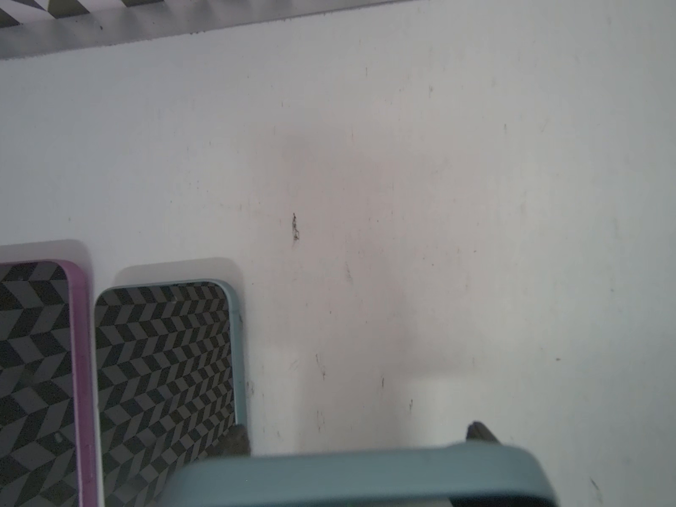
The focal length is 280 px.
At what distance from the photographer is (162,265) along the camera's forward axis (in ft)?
0.501

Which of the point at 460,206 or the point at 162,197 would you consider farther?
the point at 162,197

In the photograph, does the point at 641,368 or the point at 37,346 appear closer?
the point at 641,368

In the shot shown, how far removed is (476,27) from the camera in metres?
0.146

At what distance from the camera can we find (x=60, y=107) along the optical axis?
6.77 inches

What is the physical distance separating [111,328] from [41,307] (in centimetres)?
3.9

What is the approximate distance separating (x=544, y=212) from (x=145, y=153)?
0.206 metres

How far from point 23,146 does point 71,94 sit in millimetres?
39

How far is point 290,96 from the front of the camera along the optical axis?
155mm

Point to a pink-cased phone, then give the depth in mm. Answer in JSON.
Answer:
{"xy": [12, 377], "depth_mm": 144}

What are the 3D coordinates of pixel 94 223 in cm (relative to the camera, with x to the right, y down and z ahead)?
(-13.3, -1.4, 16.0)

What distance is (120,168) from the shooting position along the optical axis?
16.2cm

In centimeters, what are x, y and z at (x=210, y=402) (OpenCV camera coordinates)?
(-6.1, 6.7, 13.4)

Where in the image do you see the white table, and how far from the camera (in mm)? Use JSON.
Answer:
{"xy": [483, 220], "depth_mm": 135}

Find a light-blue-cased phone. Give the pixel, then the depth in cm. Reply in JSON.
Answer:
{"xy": [167, 364], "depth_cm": 13.7}

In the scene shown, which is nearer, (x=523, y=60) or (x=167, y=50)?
(x=523, y=60)

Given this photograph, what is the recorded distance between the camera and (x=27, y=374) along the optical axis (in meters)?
0.143

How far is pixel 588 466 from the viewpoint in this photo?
0.384 feet

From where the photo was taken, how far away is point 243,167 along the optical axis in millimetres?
153
